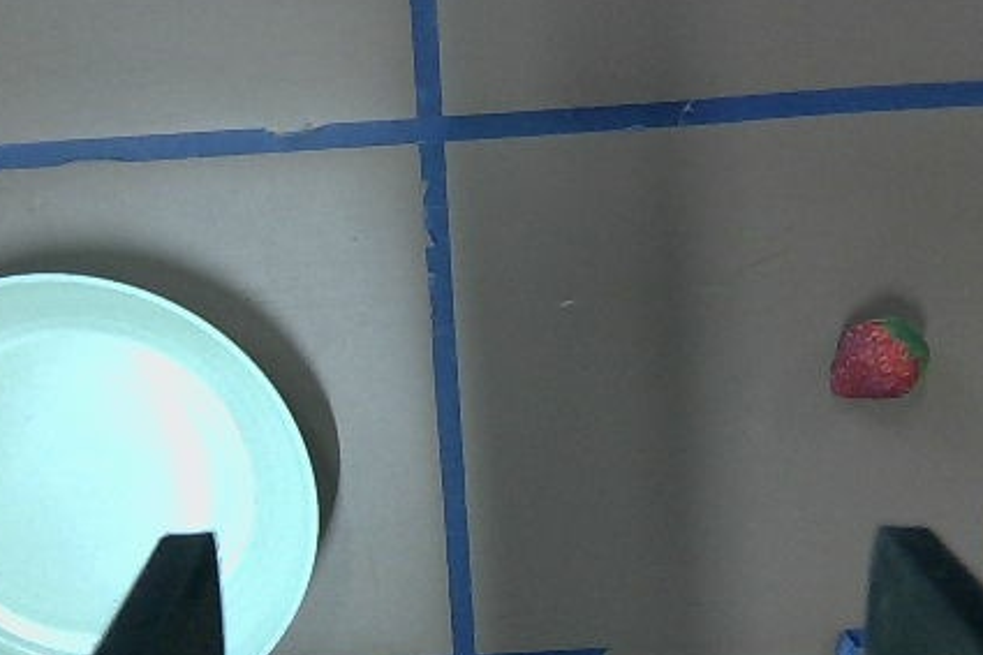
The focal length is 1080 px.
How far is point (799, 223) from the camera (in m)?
0.428
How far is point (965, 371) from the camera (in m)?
0.446
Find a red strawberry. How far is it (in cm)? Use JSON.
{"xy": [880, 359], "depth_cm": 41.5}
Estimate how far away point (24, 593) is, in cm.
45.6
